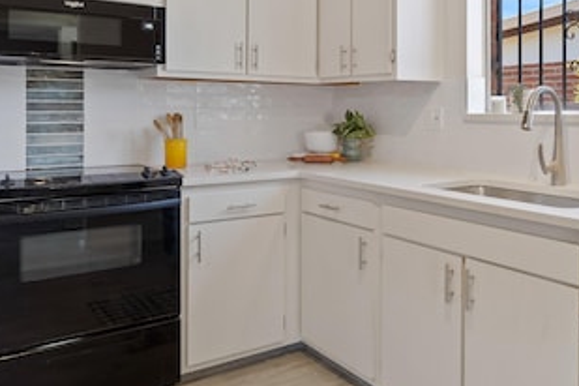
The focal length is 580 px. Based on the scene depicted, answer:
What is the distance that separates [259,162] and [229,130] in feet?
0.83

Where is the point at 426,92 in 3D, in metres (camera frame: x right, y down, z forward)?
(0.75, -0.55, 3.05)

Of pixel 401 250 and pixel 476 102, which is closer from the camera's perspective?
pixel 401 250

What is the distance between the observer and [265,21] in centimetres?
310

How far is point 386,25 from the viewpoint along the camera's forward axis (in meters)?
2.81

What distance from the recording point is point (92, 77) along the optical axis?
2.94 m

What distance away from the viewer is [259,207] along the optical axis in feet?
9.47

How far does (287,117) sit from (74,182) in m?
1.47

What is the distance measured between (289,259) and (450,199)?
3.77 feet

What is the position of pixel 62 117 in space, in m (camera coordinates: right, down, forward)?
(-1.08, -0.38, 2.90)

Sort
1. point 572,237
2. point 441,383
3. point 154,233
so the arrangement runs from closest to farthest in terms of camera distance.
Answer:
1. point 572,237
2. point 441,383
3. point 154,233

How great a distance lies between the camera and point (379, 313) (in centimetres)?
252

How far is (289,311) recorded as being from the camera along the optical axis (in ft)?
10.0

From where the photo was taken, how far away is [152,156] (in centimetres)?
315

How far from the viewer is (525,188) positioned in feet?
7.86

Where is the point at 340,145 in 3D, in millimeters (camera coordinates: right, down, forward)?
(315, -298, 3492)

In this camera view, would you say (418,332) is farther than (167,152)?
No

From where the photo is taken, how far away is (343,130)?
340 centimetres

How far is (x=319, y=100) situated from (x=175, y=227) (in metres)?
1.44

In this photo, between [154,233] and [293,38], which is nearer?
[154,233]

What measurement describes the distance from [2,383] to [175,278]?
0.72 metres

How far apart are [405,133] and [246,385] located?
1516mm

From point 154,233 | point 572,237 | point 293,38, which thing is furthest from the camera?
point 293,38
